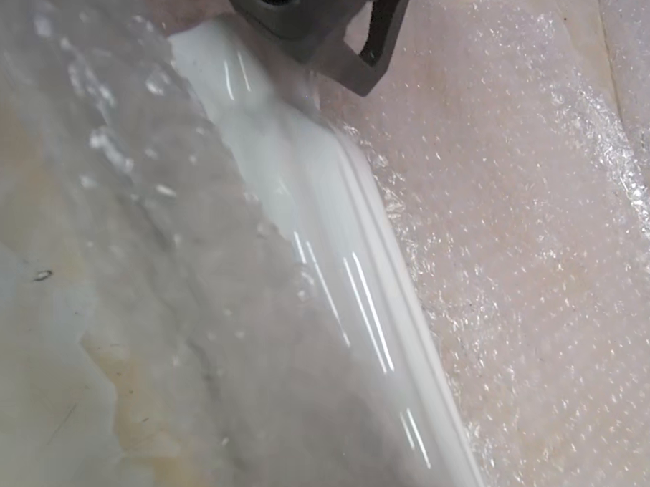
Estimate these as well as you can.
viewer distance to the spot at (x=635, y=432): 24.1 centimetres
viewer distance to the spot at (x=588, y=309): 26.2 centimetres
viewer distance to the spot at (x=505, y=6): 34.8 centimetres
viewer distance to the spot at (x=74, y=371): 14.9 centimetres
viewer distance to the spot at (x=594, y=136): 34.6 centimetres
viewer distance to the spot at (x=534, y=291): 24.5 centimetres
